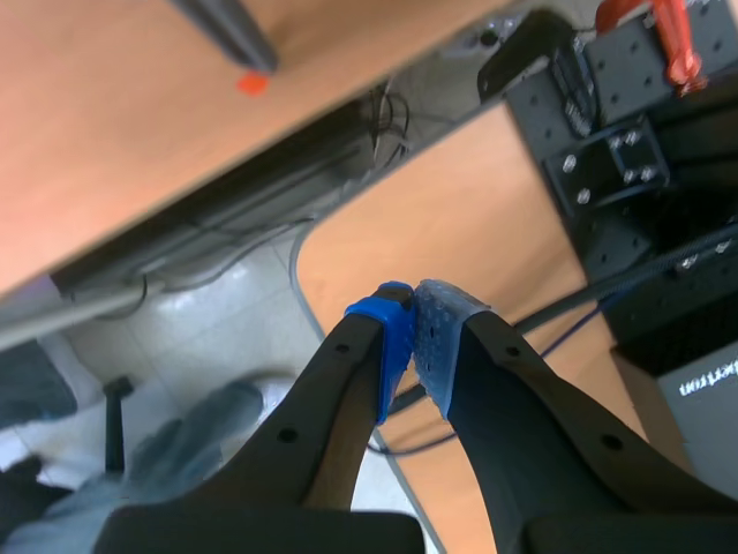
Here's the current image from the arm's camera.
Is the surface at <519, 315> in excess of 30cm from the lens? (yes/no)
Yes.
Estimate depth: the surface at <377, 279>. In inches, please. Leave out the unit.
16.4
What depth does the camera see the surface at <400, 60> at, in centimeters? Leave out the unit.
40.2
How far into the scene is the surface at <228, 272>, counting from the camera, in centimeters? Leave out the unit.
116.5
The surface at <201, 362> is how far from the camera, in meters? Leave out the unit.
1.206
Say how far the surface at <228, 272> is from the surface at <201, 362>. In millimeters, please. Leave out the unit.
258
